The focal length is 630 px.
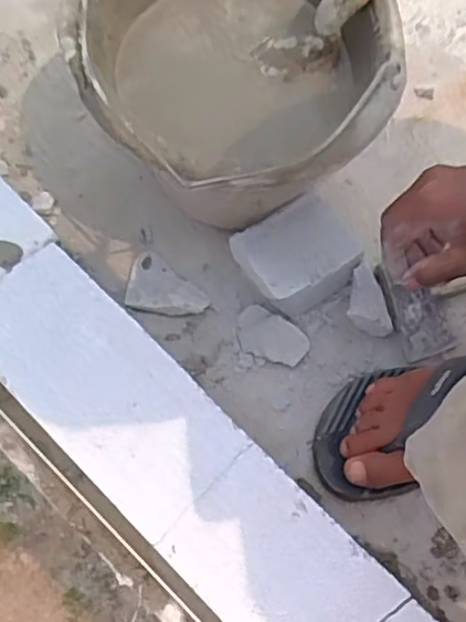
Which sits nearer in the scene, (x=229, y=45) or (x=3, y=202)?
(x=3, y=202)

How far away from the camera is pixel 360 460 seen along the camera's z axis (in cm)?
50.7

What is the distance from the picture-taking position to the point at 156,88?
540 millimetres

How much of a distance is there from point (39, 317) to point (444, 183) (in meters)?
0.29

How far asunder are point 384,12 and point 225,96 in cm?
13.6

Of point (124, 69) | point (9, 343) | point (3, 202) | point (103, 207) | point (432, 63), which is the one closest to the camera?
point (9, 343)

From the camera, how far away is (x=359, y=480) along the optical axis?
1.668 feet

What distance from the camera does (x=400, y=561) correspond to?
1.636 ft

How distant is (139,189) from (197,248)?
0.264 ft

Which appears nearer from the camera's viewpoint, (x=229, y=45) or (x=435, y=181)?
(x=435, y=181)

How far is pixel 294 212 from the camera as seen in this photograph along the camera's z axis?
0.57 m

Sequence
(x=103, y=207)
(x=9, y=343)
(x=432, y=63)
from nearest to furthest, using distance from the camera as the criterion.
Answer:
(x=9, y=343)
(x=103, y=207)
(x=432, y=63)

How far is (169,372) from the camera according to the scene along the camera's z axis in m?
0.43

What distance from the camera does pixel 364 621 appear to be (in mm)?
355

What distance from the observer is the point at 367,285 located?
56.2 cm

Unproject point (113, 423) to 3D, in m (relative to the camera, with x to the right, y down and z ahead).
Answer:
(-0.077, 0.074, 0.409)

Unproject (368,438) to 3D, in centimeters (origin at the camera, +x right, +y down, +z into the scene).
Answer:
(11.3, 10.6, 51.0)

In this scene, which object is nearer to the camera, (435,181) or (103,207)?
(435,181)

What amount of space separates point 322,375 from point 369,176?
208 millimetres

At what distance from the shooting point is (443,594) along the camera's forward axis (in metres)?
0.48

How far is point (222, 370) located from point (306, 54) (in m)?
0.27

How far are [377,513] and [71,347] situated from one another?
284mm

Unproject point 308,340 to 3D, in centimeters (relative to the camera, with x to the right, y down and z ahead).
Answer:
(6.9, 2.9, 56.9)
